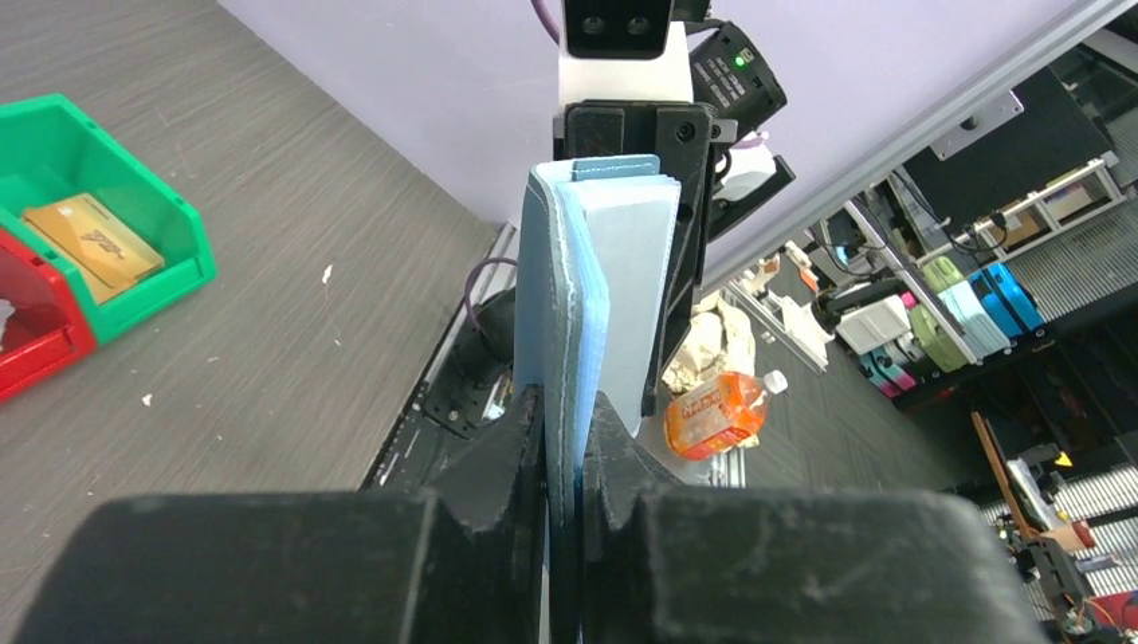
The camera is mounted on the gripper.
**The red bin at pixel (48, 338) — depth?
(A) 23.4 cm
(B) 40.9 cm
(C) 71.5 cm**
B

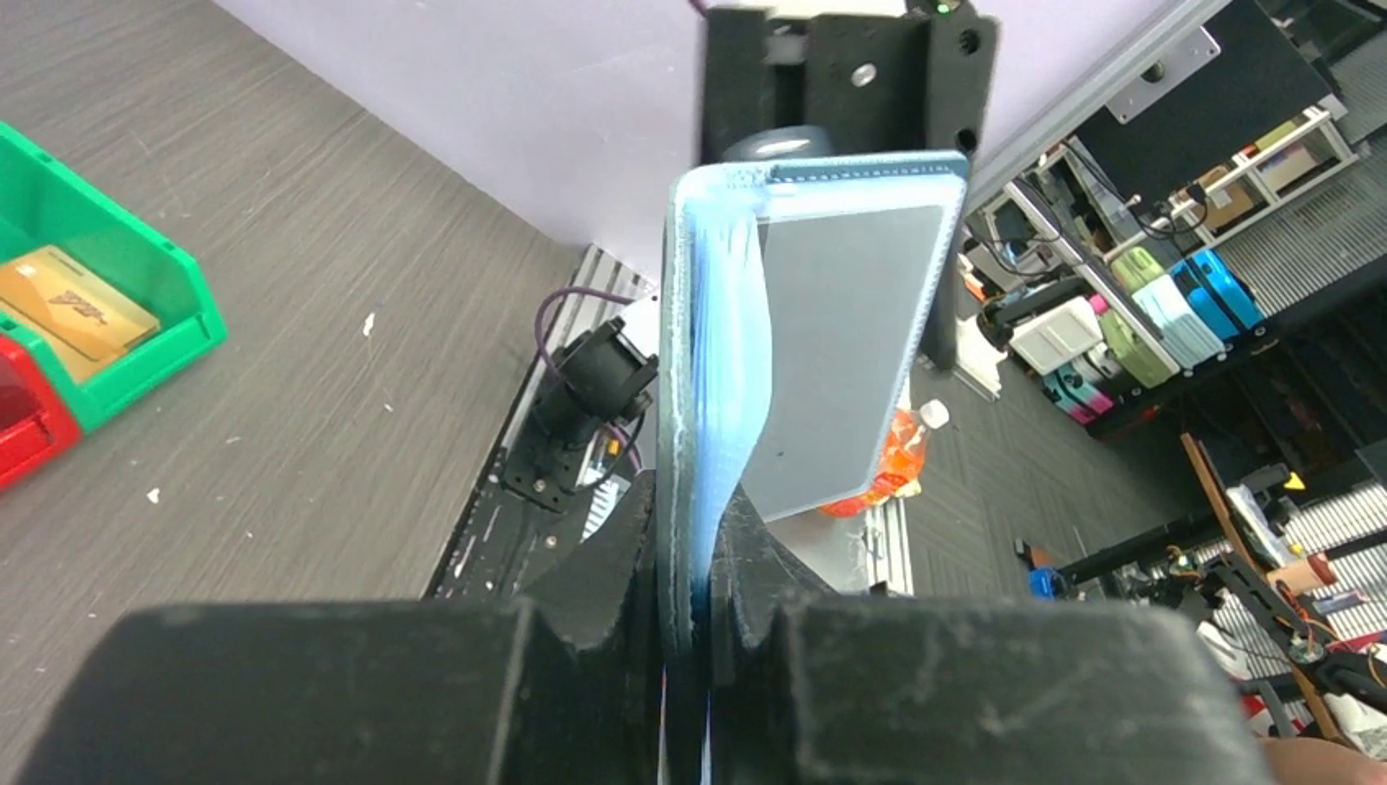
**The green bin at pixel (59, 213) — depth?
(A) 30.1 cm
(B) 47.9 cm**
B

